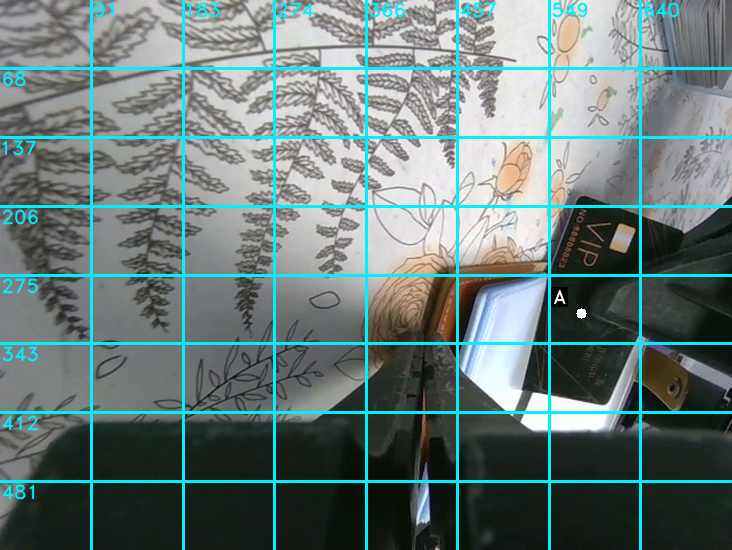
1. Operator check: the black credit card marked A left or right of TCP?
right
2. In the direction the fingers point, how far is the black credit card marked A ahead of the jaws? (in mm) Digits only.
43
